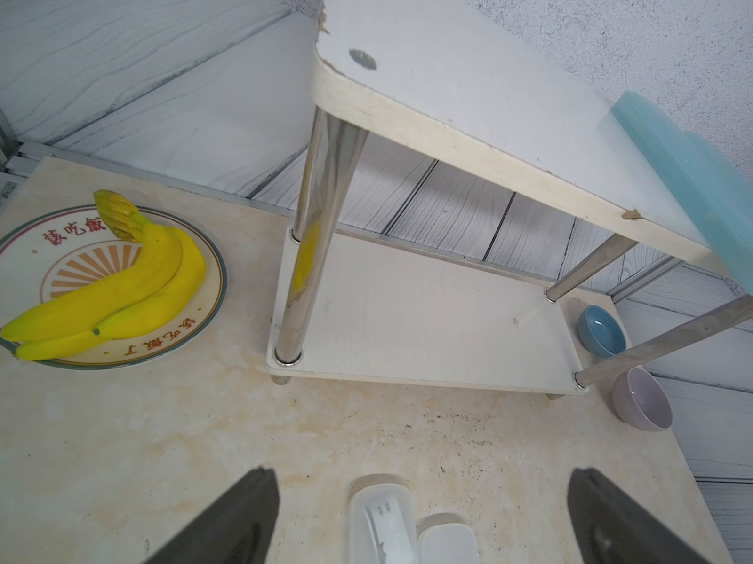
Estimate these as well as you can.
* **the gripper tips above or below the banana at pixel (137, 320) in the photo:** below
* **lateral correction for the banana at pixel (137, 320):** left
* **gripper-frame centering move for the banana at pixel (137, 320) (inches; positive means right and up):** [-10.4, -2.6]
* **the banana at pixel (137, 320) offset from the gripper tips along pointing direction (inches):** 7.9
